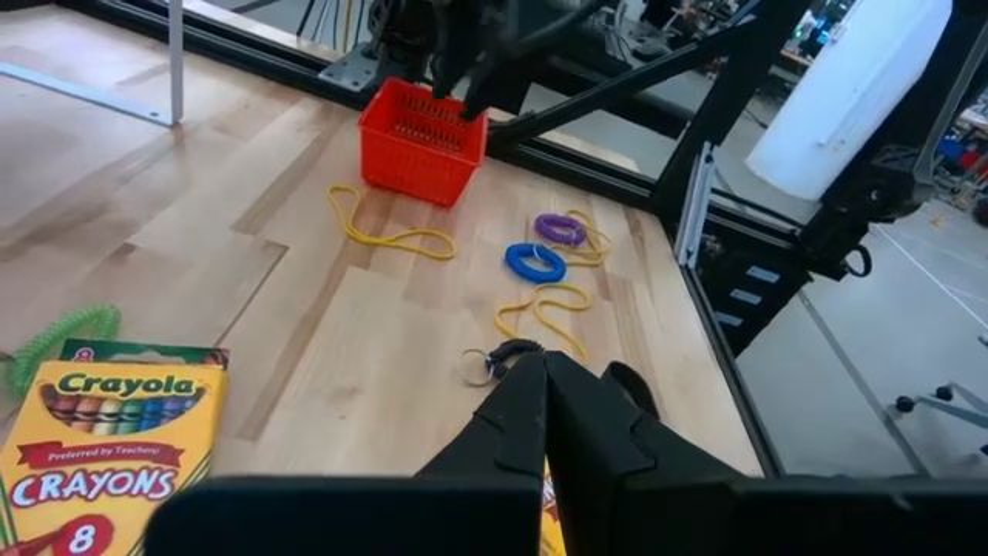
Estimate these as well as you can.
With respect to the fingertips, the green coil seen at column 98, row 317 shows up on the left side of the frame.
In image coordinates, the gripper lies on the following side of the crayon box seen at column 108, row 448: right.
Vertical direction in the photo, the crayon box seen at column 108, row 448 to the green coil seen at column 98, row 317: up.
